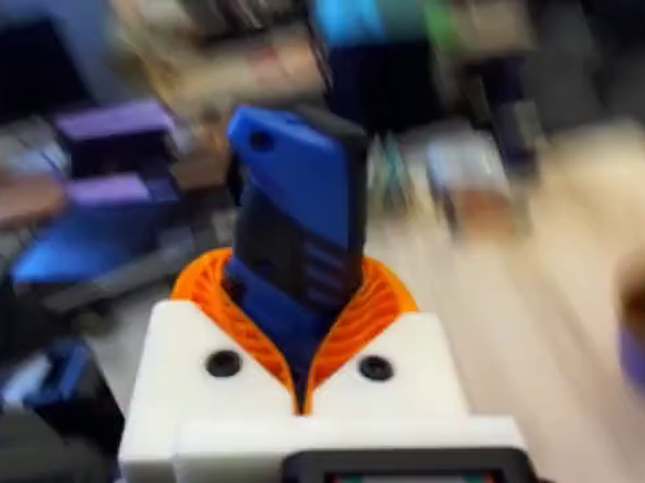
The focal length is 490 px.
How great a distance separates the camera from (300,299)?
0.167 metres

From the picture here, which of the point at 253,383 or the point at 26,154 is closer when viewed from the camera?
the point at 253,383

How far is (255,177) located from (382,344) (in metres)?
0.066

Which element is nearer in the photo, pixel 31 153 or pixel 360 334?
pixel 360 334

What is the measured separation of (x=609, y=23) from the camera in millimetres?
2509

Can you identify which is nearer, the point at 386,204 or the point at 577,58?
the point at 386,204

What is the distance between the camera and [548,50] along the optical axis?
8.879 ft

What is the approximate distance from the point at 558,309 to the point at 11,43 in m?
1.650

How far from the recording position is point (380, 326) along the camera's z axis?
0.149m

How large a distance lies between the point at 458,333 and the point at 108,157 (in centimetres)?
82.9

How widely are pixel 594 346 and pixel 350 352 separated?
0.489 meters

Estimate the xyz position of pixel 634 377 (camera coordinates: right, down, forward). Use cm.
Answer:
(28.6, 12.5, 47.2)

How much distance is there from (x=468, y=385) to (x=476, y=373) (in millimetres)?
19

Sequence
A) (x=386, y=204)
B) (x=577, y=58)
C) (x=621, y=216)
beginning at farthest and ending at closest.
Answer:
1. (x=577, y=58)
2. (x=386, y=204)
3. (x=621, y=216)

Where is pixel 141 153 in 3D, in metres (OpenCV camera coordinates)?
(-0.385, -0.188, 1.022)

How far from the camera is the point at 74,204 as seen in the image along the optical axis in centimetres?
111.3

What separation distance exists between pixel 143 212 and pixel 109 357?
73.6 cm

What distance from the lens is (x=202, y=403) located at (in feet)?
0.383

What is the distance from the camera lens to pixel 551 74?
2733 millimetres

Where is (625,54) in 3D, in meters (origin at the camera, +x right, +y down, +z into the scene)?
(1.471, -0.915, 2.473)

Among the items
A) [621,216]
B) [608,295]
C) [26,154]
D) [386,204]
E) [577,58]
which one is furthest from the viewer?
[577,58]

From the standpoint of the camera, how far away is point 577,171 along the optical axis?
2.692ft

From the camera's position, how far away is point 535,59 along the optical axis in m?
2.716
